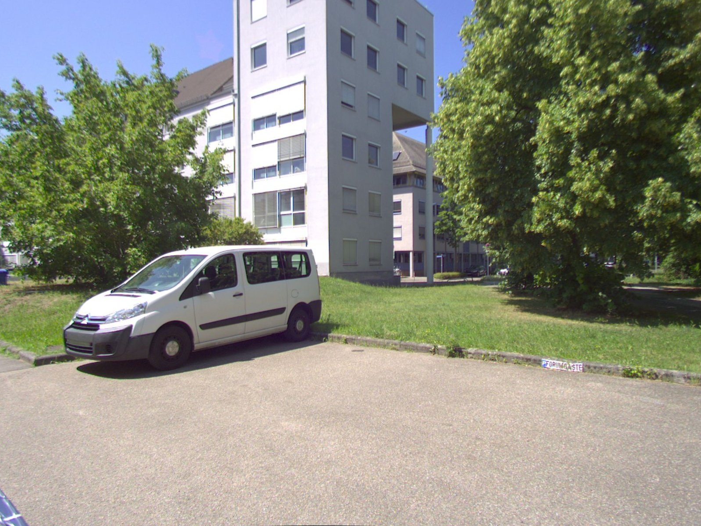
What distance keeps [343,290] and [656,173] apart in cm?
1061

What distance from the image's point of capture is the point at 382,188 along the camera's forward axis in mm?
29034

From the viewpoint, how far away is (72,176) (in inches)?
550

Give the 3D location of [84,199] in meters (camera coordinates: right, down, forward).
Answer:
(-8.04, -1.86, 12.75)

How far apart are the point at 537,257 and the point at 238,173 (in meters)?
21.0

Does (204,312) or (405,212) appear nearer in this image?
(204,312)

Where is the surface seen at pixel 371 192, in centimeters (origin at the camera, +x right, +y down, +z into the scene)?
(129, -439, 2819)

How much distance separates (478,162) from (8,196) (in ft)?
49.6

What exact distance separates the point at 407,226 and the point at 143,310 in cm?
4748

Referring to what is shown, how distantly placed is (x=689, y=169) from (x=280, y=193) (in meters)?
20.7

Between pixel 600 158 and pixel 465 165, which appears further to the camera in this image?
pixel 465 165

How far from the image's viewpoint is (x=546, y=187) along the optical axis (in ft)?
33.8

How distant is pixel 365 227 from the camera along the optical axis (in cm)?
2752

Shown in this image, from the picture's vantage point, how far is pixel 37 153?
11546 millimetres

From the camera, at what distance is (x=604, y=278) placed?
12485 mm

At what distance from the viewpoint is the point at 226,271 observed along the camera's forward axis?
25.5 ft

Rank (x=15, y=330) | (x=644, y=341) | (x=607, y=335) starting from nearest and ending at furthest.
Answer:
1. (x=644, y=341)
2. (x=607, y=335)
3. (x=15, y=330)

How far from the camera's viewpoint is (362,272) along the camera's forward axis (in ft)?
89.4

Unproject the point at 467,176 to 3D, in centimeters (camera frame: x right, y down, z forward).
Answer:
(327, -236, 1249)

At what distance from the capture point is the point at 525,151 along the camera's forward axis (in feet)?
39.0

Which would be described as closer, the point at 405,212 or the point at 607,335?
the point at 607,335

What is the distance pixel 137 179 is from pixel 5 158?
6218mm

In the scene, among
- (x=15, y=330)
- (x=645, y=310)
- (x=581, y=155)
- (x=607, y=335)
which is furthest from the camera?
(x=645, y=310)
